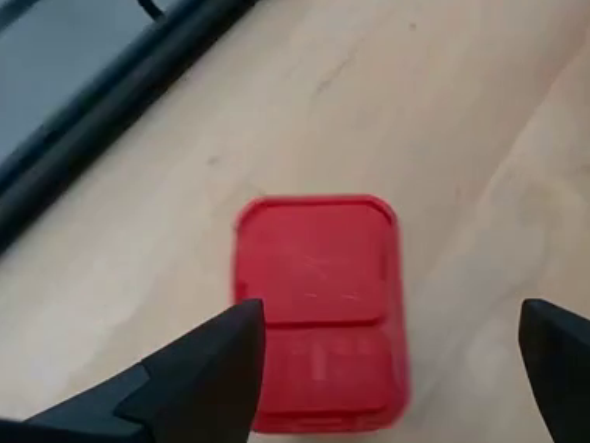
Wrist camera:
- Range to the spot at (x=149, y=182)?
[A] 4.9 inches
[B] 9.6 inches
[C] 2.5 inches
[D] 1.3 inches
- [B] 9.6 inches
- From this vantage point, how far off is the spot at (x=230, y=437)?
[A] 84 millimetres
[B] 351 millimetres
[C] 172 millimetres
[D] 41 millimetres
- [A] 84 millimetres
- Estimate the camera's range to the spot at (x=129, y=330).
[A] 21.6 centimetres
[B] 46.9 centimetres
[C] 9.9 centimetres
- [A] 21.6 centimetres
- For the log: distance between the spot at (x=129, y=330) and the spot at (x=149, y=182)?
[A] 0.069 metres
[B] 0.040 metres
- [A] 0.069 metres
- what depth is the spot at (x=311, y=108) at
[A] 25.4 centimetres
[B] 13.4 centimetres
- [A] 25.4 centimetres
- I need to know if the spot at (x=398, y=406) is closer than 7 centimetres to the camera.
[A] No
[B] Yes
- [A] No
